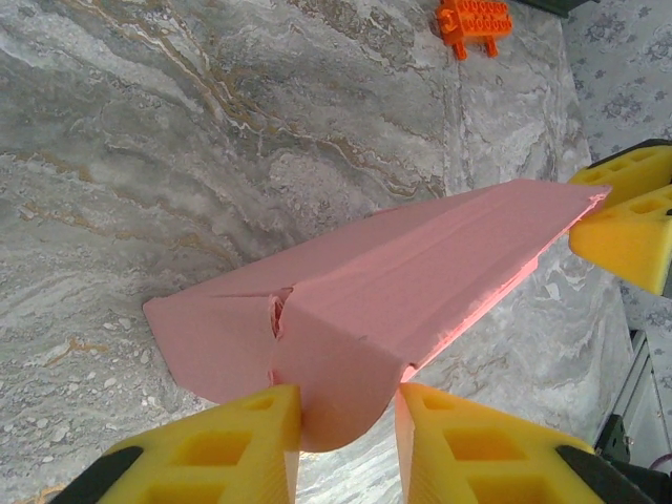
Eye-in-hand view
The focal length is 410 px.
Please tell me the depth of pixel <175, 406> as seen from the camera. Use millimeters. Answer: About 182 millimeters from the camera.
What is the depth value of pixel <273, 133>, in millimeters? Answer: Maybe 231 millimeters.
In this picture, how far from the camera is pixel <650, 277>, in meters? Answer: Approximately 0.164 meters.
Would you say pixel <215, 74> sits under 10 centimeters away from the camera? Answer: no
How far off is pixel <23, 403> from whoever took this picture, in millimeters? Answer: It's about 147 millimeters away.
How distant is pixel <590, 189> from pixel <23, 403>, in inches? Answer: About 9.4 inches.
